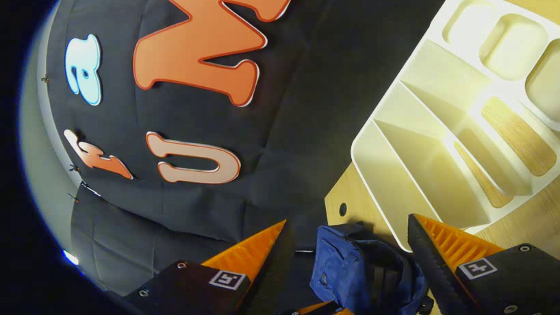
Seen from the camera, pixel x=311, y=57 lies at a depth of 42 cm.
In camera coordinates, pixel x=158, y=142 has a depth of 58 cm.
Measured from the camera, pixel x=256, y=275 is 9 cm away.
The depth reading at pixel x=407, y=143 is 30 cm.
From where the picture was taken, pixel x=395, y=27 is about 35 cm away.
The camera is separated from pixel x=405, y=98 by 28 cm.
